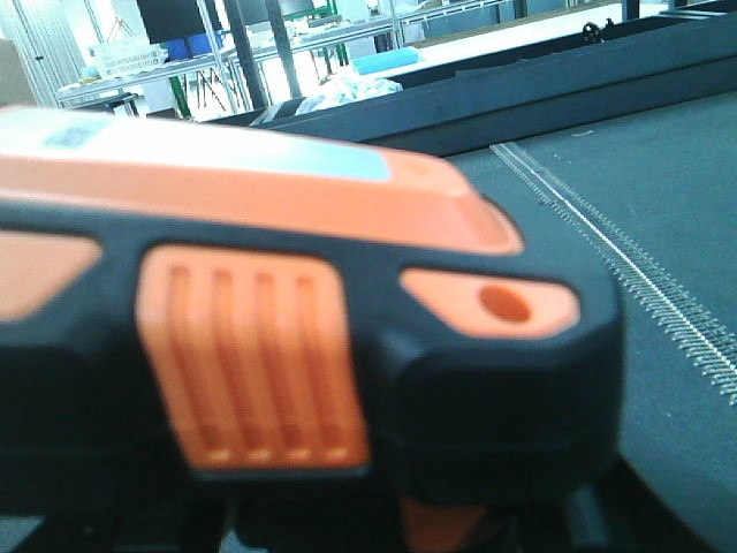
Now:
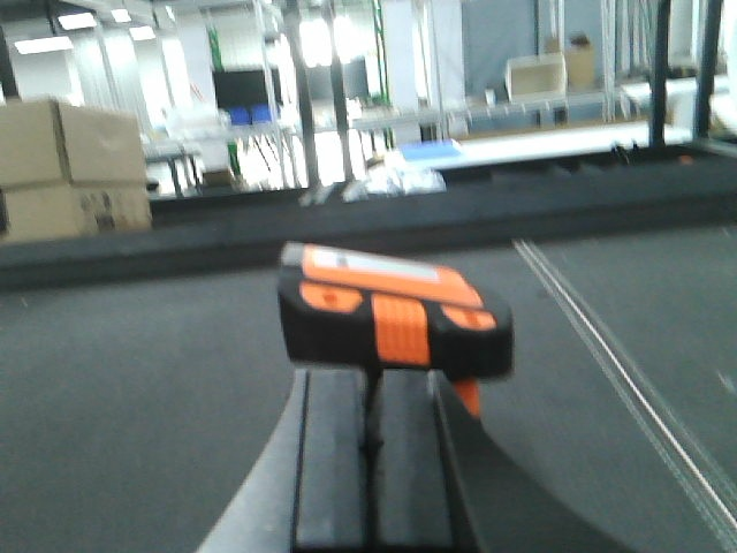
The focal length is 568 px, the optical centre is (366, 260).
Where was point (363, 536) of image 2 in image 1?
on the gripper
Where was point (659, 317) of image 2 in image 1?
[691, 211]
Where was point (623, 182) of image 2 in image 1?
[616, 50]
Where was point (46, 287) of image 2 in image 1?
out of view
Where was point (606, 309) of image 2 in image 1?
[619, 209]
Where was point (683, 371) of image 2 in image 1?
out of view
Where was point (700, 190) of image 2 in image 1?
[710, 49]
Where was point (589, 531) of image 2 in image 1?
on the gripper
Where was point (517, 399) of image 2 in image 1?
hidden
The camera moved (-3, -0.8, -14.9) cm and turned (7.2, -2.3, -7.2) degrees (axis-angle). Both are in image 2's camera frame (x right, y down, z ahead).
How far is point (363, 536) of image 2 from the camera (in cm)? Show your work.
In image 1: it moves with the camera, so can't triangulate
Estimated depth: about 7.2 cm
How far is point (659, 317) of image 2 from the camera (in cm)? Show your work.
In image 1: (691, 211)
Lens distortion: small
With the camera's turn undone = (691, 211) rotated by (-7.2, 2.3, 7.2) degrees = (722, 326)
Parallax in x = 722 - 659 = 63 px
Pixels from centre = 722 - 366 = 356 px
Depth = (focal length * move right - pixels from centre * move ahead) / parallax = (568 * (-3) - 356 * (-14.9)) / 63 = (-1704 - (-5304.4)) / 63 = 3600.4 / 63 = 57.1 cm
